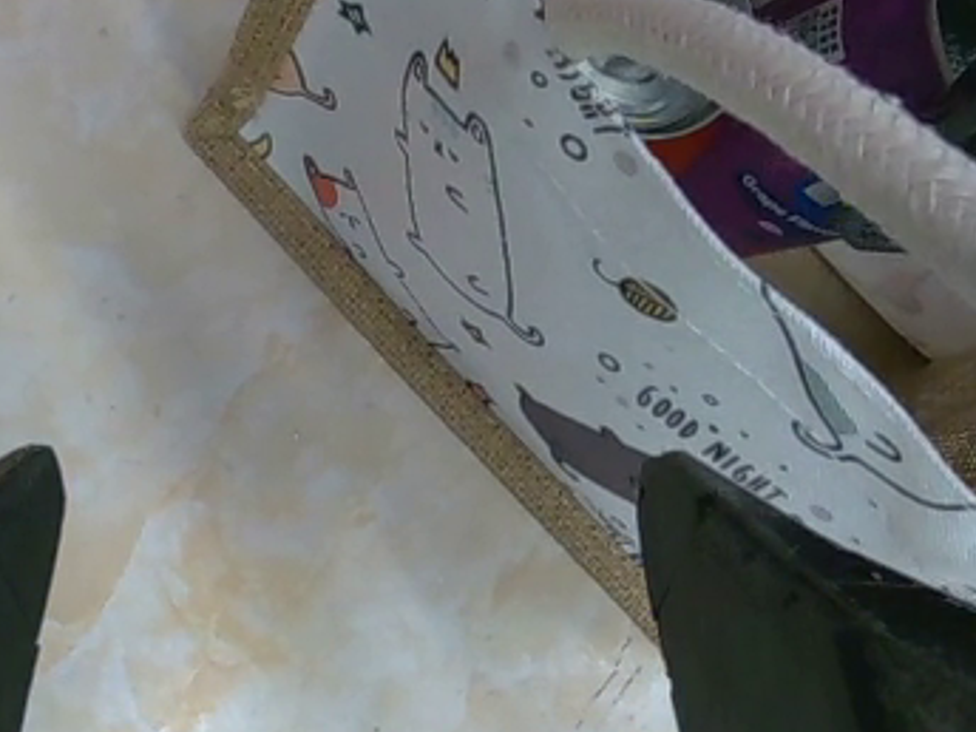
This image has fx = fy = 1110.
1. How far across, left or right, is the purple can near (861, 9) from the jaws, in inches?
3.8 right
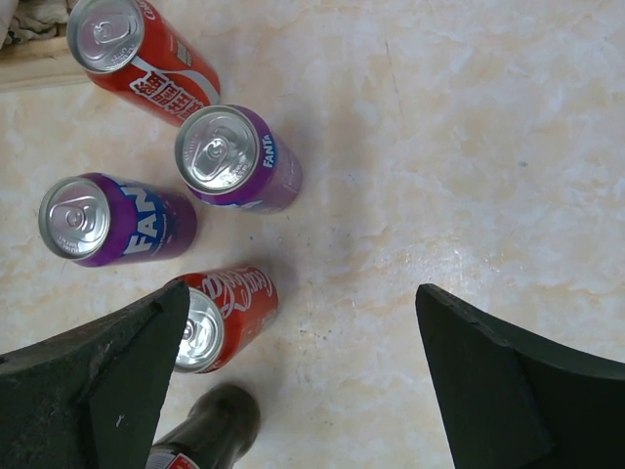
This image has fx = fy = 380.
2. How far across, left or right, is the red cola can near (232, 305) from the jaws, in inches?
1.8 left
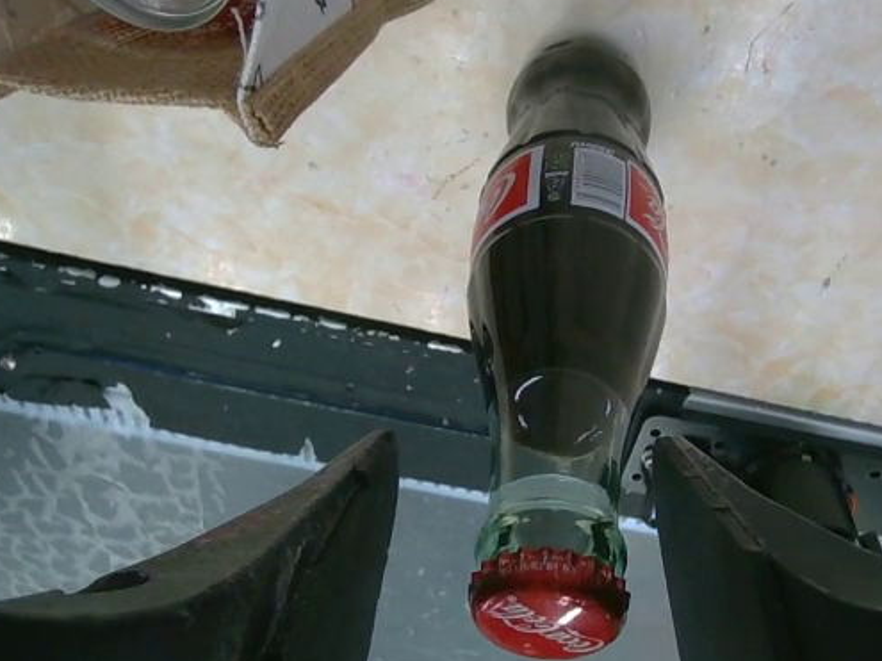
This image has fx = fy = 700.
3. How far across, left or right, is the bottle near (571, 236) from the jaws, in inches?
0.4 right
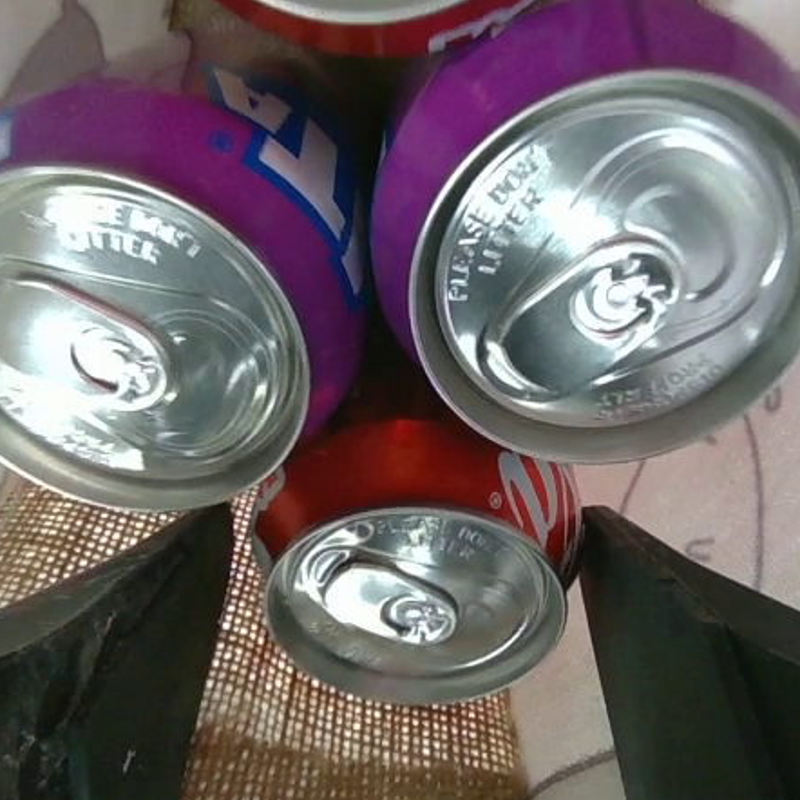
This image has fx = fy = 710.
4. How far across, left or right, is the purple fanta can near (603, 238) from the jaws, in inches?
1.0 right
